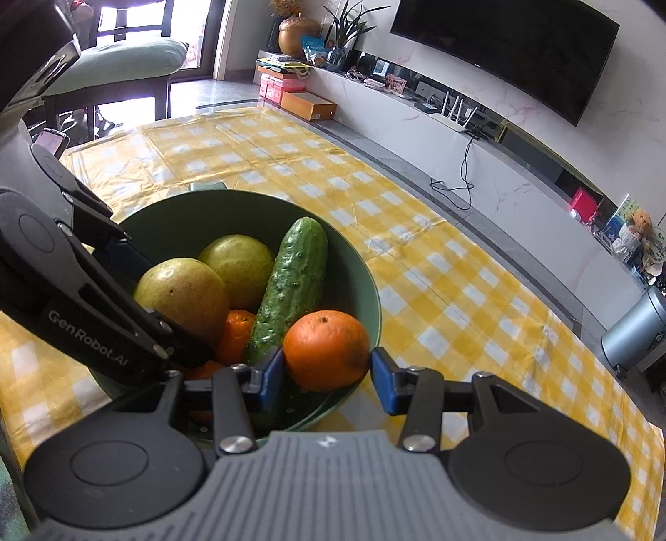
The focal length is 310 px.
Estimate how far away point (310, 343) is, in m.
0.137
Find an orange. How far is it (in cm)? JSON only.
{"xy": [327, 346], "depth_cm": 13.5}
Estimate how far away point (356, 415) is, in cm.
22.6
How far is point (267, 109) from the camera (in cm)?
62.7
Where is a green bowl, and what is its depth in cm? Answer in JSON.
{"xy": [179, 226], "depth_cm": 23.3}
